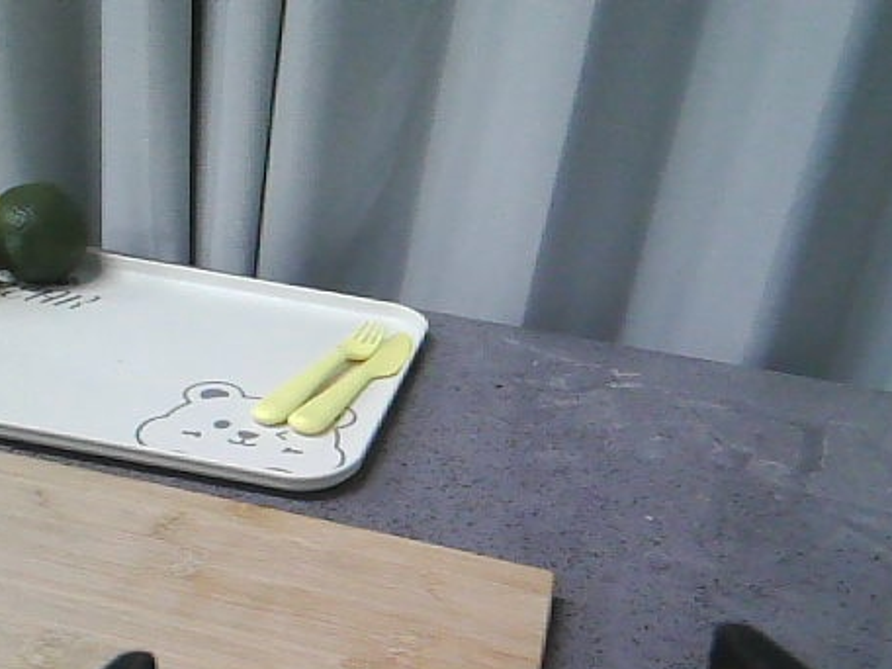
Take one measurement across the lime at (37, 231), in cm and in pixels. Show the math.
Physical size ≈ 6.9 cm
Edges: (37, 182), (37, 282)
Apparent size = 282 - 182 = 100 px
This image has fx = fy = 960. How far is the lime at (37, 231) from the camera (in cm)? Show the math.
Depth = focal length * physical size / apparent size = 960 * 6.9 / 100 = 66.2 cm
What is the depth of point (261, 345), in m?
0.648
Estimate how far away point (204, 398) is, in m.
0.570
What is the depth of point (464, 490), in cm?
51.8
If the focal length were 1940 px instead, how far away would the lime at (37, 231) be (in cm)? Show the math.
Depth = focal length * physical size / apparent size = 1940 * 6.9 / 100 = 133.9 cm
